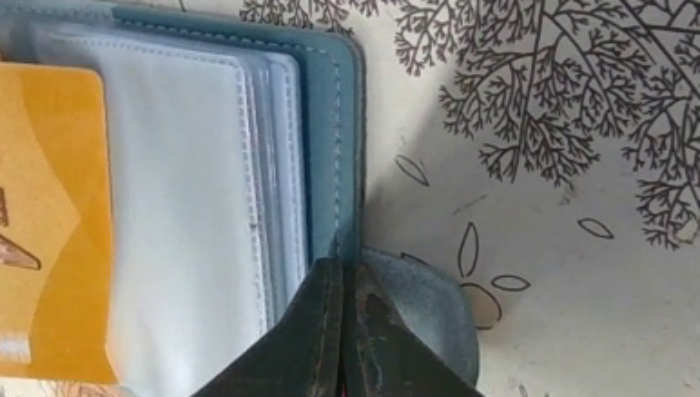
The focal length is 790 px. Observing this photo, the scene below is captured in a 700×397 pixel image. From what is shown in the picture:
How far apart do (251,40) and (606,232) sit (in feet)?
0.230

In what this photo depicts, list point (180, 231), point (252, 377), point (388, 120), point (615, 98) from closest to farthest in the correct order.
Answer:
point (252, 377)
point (615, 98)
point (388, 120)
point (180, 231)

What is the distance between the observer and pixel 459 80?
0.127 metres

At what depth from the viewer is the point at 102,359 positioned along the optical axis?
0.632ft

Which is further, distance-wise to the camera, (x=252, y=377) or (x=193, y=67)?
(x=193, y=67)

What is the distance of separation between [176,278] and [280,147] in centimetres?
4.4

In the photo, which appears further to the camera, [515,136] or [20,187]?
[20,187]

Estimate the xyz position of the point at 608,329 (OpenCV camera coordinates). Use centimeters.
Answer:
(4.3, 2.2, 13.1)

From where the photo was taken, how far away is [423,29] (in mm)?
127

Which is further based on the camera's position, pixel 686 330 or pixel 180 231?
pixel 180 231

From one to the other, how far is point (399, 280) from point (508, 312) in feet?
0.067

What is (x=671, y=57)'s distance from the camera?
0.358 ft

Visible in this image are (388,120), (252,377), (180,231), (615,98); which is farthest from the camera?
(180,231)

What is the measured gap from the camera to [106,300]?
18.3 centimetres

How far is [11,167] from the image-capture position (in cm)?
16.5

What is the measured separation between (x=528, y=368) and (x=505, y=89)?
52 mm

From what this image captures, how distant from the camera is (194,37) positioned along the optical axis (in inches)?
5.76

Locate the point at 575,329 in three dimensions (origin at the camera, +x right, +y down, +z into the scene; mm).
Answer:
(39, 22, 134)

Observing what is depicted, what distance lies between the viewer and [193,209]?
6.15 inches

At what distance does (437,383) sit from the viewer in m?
0.088

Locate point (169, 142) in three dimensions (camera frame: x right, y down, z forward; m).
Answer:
(-0.035, -0.011, 0.152)

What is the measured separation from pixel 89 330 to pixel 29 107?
5.9 cm

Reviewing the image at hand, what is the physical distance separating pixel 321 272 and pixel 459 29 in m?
0.047
